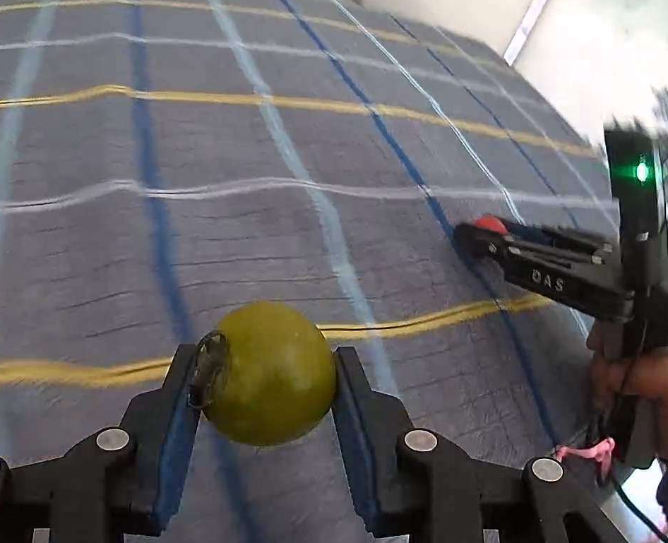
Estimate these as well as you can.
farther object (the green fruit at pixel (272, 383) | the point at (157, 93)): The point at (157, 93).
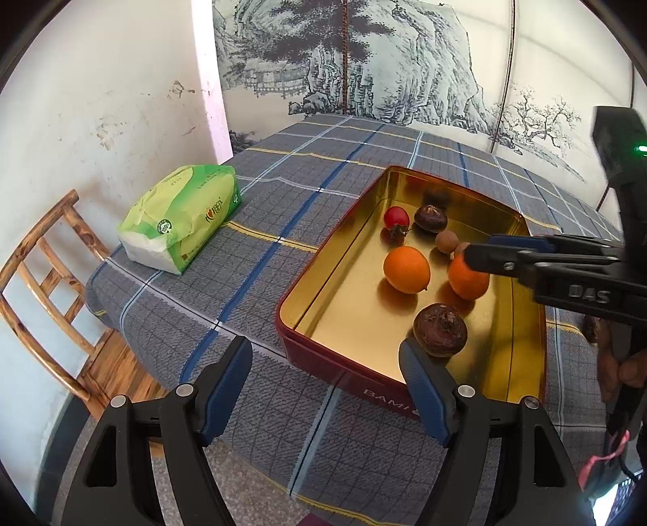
farther object (the tissue pack at pixel (182, 219) | the plaid tablecloth at pixel (283, 194)): The plaid tablecloth.
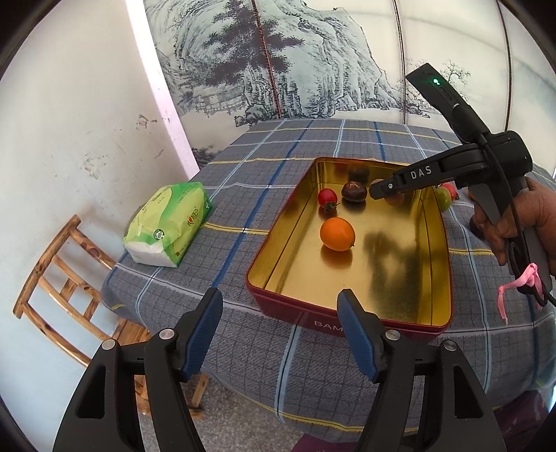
farther object (the green tissue pack at pixel (168, 222) | the point at (206, 92)): The point at (206, 92).
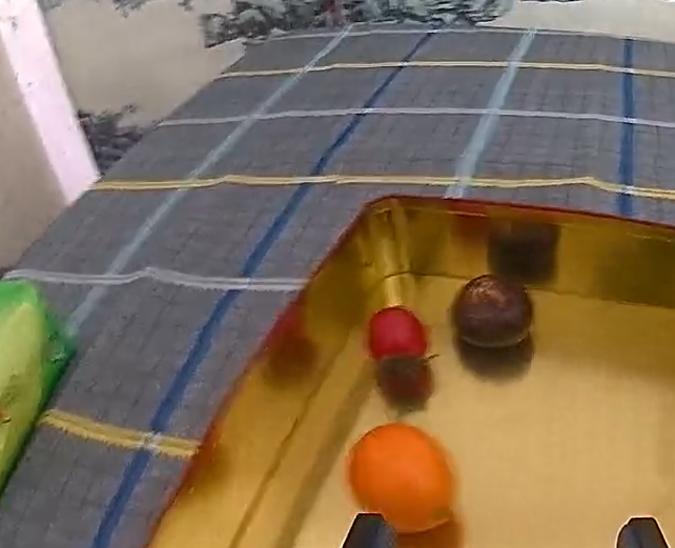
farther object (the small red fruit at pixel (397, 331) | the point at (599, 40)): The point at (599, 40).
